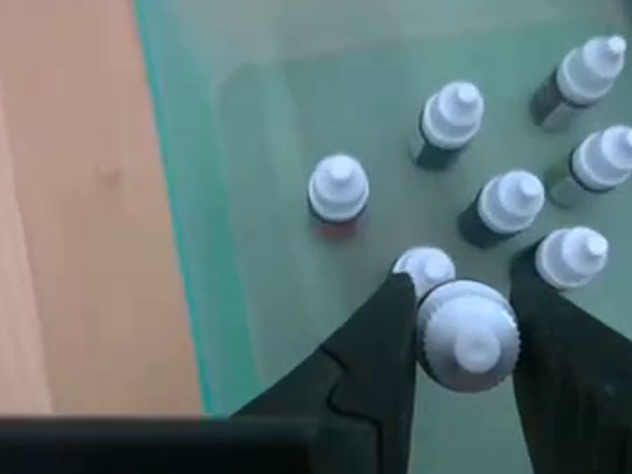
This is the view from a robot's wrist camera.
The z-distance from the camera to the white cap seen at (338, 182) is 16cm.
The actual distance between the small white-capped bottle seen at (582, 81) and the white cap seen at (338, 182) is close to 9cm.
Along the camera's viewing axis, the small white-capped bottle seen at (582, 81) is 19cm out.
